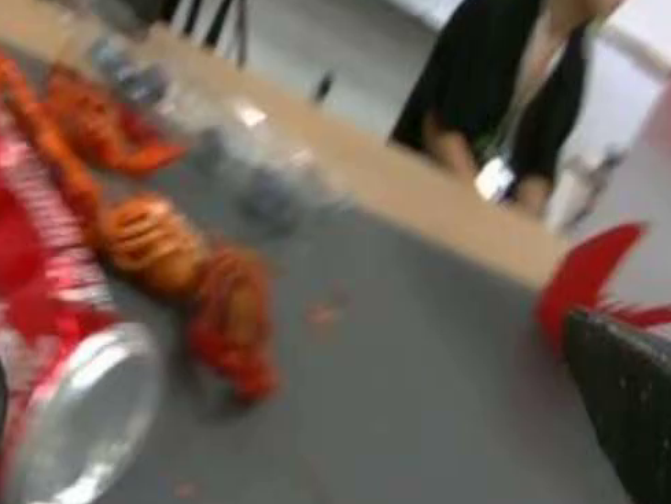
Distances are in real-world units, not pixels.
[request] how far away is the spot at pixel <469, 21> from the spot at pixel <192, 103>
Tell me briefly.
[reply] Straight line: 162.4 centimetres.
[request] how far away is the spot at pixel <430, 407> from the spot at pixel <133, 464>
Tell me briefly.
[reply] Straight line: 19.5 centimetres.
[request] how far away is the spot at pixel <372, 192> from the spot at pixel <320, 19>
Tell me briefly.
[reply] Straight line: 239.5 centimetres.
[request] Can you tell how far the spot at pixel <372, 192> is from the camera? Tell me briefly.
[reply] Looks like 64.8 centimetres.
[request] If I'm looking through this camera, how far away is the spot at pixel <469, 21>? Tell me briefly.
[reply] The camera is 192.8 centimetres from the spot at pixel <469, 21>.
